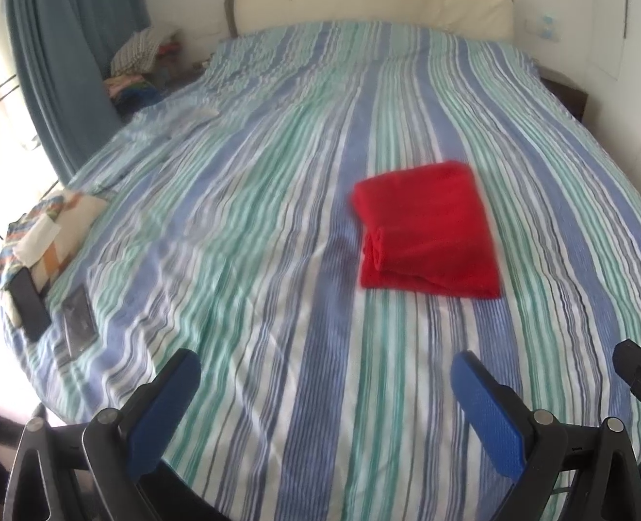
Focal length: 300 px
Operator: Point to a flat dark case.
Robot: <80, 319>
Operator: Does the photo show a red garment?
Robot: Yes
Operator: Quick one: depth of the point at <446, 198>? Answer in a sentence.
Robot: Measured from the camera, the point at <446, 198> is 427 mm away.
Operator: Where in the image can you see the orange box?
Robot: The camera can't see the orange box from here.
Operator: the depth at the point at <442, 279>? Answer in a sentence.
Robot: From the lens, the point at <442, 279> is about 340 mm away.
